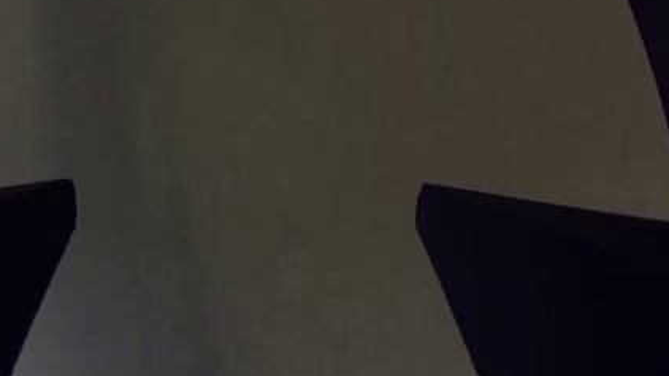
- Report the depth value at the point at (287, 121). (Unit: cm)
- about 31.7 centimeters
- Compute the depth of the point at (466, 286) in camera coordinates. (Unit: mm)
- about 96 millimeters
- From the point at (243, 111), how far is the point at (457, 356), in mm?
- about 194 millimeters
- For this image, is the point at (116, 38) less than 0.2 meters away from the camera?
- no
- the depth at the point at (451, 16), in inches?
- about 12.7 inches
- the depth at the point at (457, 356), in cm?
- about 30.8 centimeters
